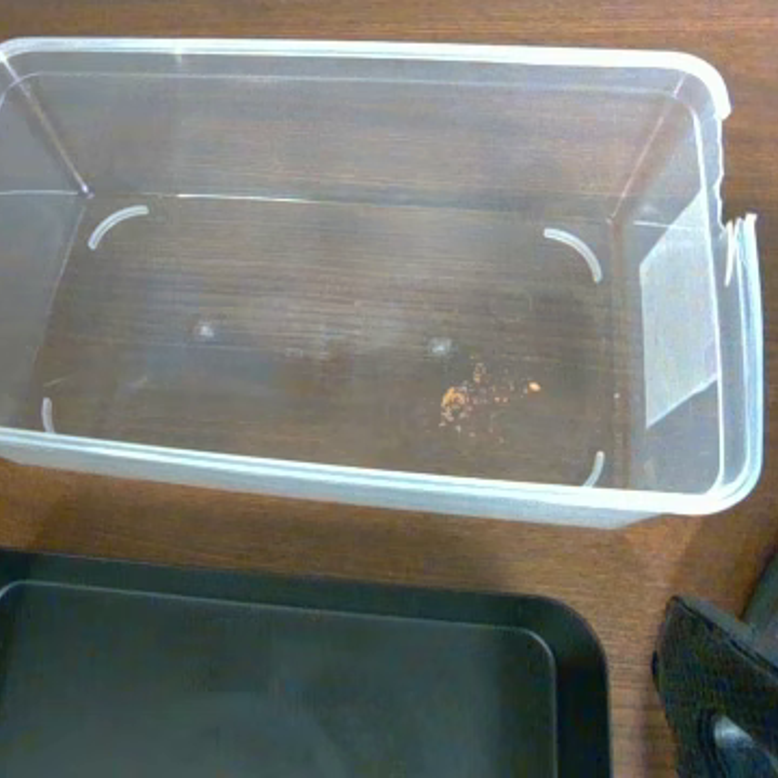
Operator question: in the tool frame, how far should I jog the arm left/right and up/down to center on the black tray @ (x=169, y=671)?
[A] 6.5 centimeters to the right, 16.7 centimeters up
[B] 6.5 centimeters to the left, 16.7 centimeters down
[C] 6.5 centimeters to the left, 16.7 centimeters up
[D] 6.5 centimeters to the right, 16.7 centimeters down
B

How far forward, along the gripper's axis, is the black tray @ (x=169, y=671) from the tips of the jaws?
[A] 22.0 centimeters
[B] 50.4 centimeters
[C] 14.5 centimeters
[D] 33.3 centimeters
C

